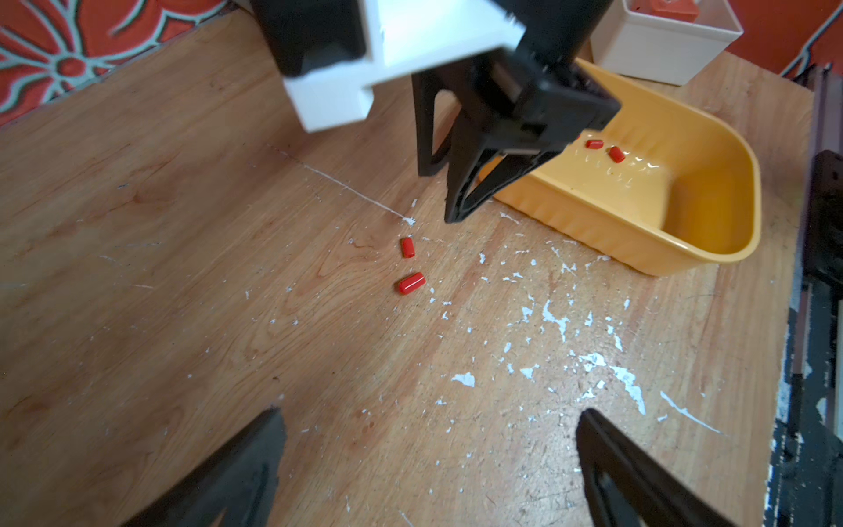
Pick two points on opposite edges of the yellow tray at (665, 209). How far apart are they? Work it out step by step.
Real size ≈ 16.9 cm
Edges: (609, 255), (683, 104)
Apparent size = √((683 - 609)² + (255 - 104)²) = 168 px
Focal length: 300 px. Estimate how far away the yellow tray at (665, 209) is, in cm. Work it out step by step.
Depth = focal length · real size / apparent size = 300 · 16.9 / 168 = 30.2 cm
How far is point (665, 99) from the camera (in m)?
0.296
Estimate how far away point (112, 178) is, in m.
0.275
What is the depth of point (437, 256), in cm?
27.3
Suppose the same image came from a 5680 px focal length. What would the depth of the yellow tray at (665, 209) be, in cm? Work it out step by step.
Depth = focal length · real size / apparent size = 5680 · 16.9 / 168 = 571.4 cm
